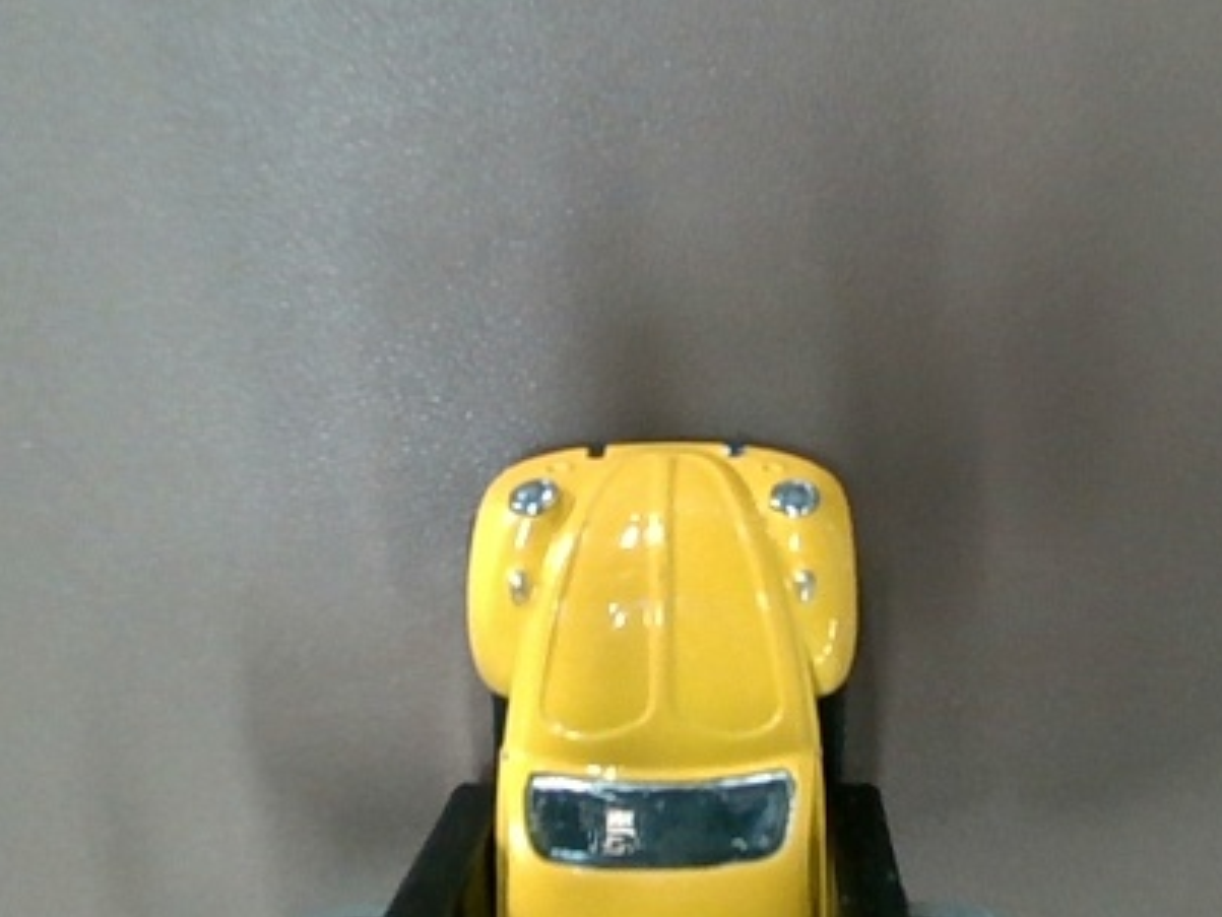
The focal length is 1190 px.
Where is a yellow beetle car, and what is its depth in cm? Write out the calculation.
Pixel: (662, 586)
Opposite edges: (498, 779), (821, 779)
Apparent size = 821 - 498 = 323 px
True size: about 3.6 cm
Depth = focal length * true size / apparent size = 1190 * 3.6 / 323 = 13.3 cm
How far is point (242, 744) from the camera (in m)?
0.155
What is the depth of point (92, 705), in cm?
15.4
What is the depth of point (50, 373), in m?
0.148
